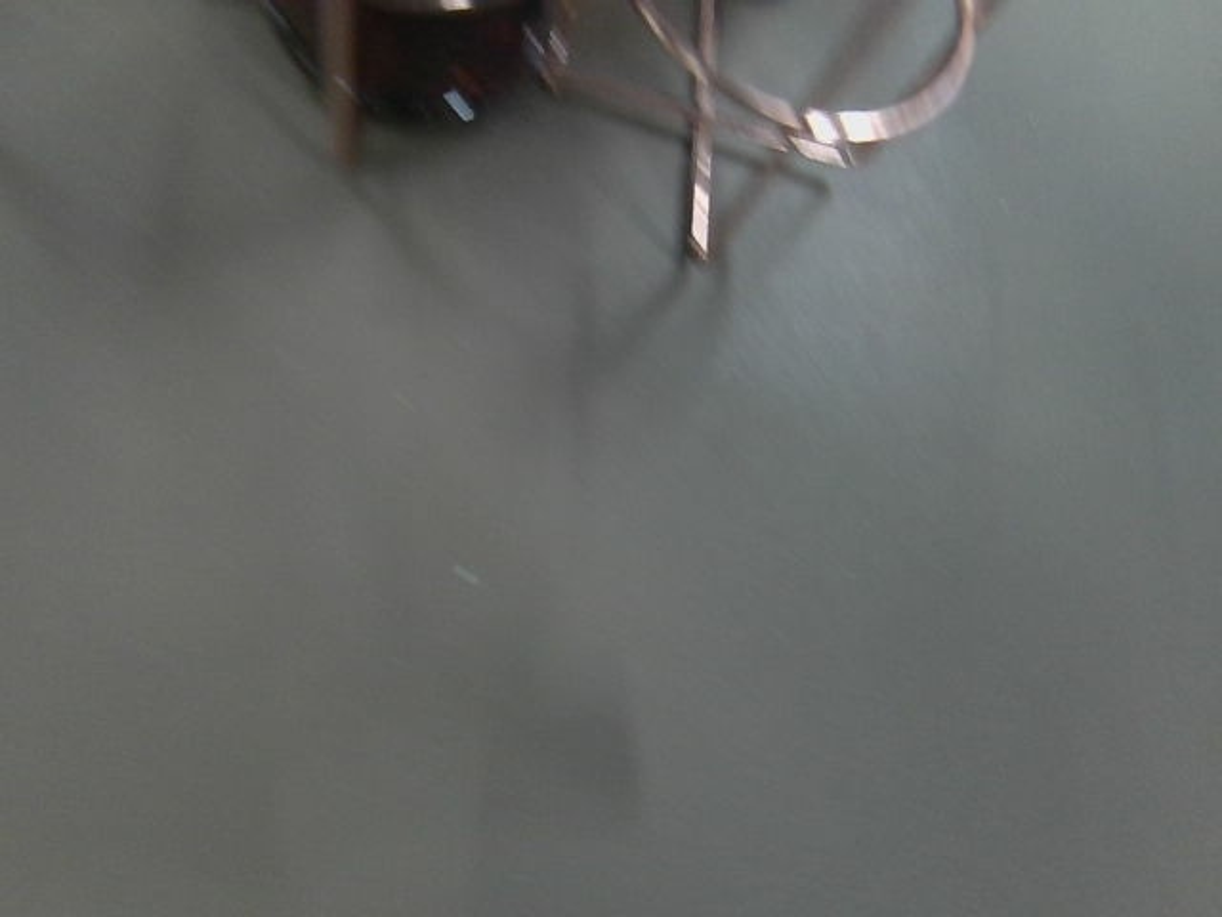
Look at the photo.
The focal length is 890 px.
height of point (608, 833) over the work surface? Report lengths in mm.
0
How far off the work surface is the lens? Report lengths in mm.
194
